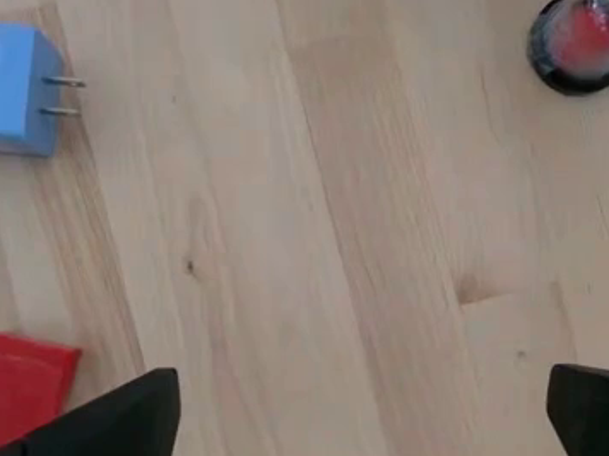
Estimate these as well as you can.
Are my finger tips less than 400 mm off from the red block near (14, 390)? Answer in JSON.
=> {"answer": true}
